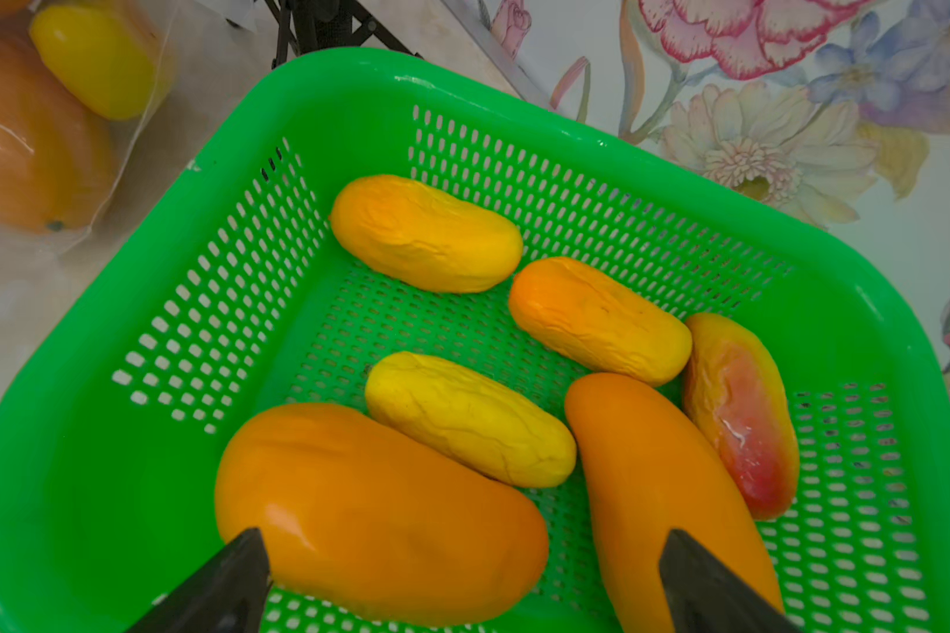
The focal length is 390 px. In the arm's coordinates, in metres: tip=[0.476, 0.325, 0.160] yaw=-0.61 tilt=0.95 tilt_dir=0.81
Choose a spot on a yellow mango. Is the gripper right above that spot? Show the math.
Yellow mango: pixel (442, 403)
Where the gripper would land: (436, 554)
Offset right in the image: about 0.001 m
Offset up in the image: about 0.061 m
Image right, in the arm's axes = (cos(yaw), sin(yaw)) = (cos(-0.61), sin(-0.61)) = (0.820, -0.573)
Image up, in the arm's axes = (-sin(yaw), cos(yaw)) = (0.573, 0.820)
Move = offset right * image right + offset up * image up = 0.001 * (0.820, -0.573) + 0.061 * (0.573, 0.820) = (0.036, 0.049) m
Target = tip + move = (0.476, 0.325) + (0.036, 0.049) = (0.512, 0.374) m
Distance to move = sqrt(0.036^2 + 0.049^2) = 0.061 m
Lined up (within 0.02 m)? 0.061 >= 0.02, so no
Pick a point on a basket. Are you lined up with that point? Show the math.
Basket: pixel (232, 316)
Where the gripper would land: (436, 554)
Offset right in the image: about -0.101 m
Offset up in the image: about 0.093 m
Image right, in the arm's axes = (cos(yaw), sin(yaw)) = (cos(-0.61), sin(-0.61)) = (0.820, -0.573)
Image up, in the arm's axes = (-sin(yaw), cos(yaw)) = (0.573, 0.820)
Move = offset right * image right + offset up * image up = -0.101 * (0.820, -0.573) + 0.093 * (0.573, 0.820) = (-0.030, 0.134) m
Target = tip + move = (0.476, 0.325) + (-0.030, 0.134) = (0.446, 0.459) m
Distance to move = sqrt((-0.030)^2 + 0.134^2) = 0.137 m
Lined up (within 0.02 m)? 0.137 >= 0.02, so no
